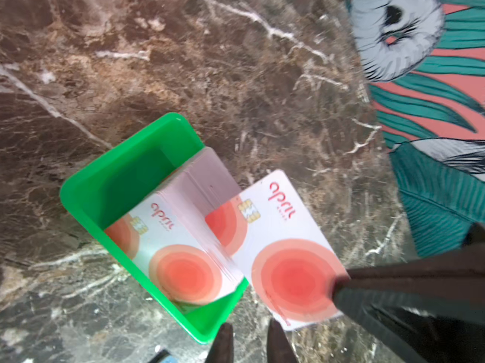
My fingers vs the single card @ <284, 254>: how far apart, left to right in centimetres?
1.8 centimeters to the right
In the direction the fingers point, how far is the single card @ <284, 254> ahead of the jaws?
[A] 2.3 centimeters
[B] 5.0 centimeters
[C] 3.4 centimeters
C
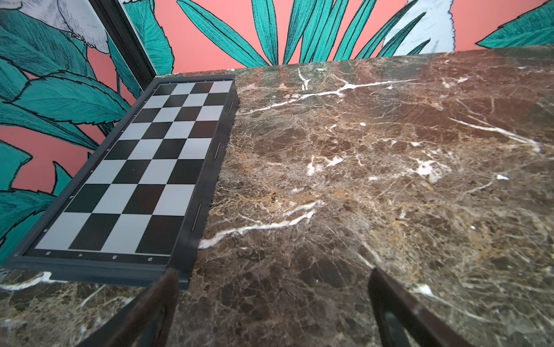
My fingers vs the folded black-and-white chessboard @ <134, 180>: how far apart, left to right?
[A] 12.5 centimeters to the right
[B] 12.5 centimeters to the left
B
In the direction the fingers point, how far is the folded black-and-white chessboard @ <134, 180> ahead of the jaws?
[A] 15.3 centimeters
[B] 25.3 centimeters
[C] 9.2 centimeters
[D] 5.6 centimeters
C
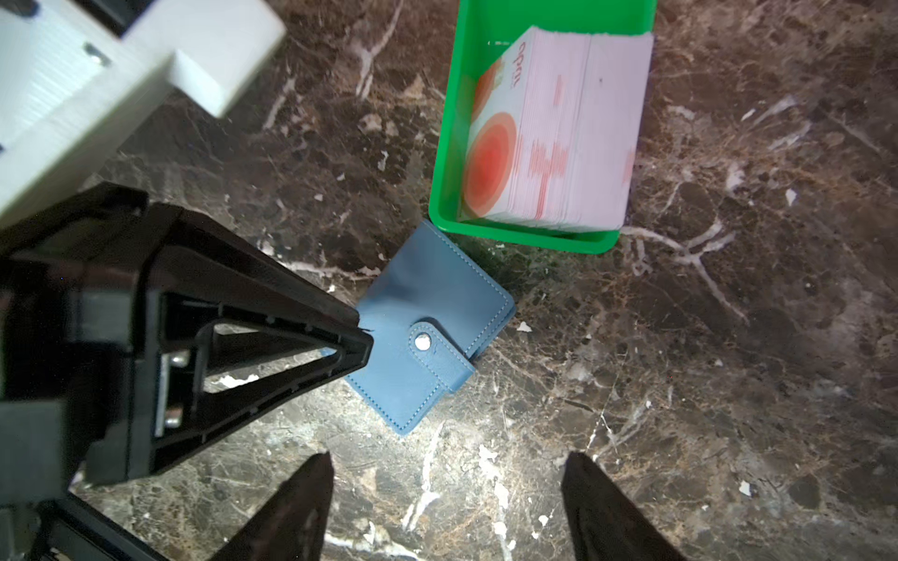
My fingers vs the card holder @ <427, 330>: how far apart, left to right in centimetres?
1.2 centimeters to the left
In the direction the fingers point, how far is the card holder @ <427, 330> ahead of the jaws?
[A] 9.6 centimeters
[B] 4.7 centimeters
A
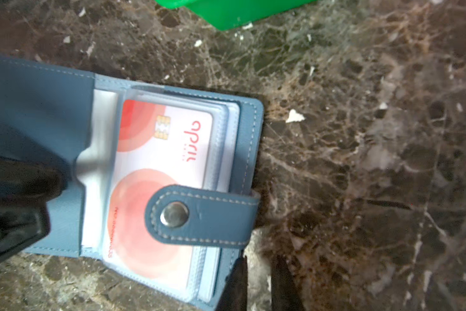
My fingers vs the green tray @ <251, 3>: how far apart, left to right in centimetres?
0.3 centimeters to the left
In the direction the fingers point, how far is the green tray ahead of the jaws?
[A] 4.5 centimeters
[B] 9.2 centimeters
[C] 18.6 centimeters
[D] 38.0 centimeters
A
